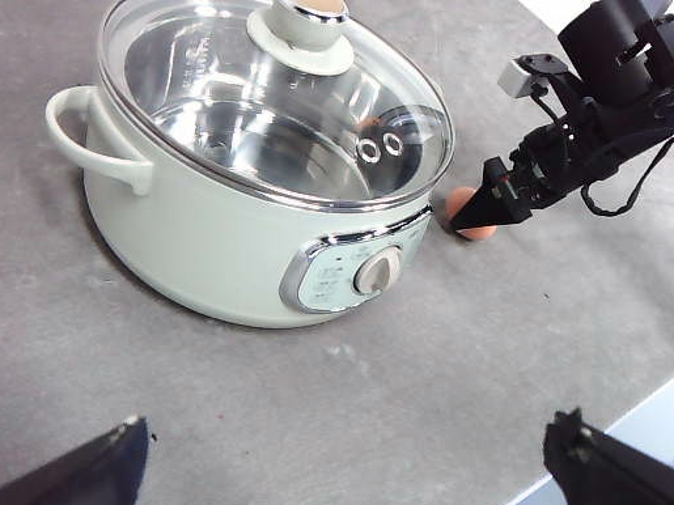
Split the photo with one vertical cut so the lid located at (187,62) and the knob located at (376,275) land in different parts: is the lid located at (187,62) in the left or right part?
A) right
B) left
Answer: B
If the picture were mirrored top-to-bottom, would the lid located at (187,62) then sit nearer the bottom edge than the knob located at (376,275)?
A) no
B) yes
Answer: B
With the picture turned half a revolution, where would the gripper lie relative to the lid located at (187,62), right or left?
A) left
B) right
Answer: A
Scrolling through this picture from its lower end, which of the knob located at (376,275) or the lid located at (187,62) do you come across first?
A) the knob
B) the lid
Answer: A
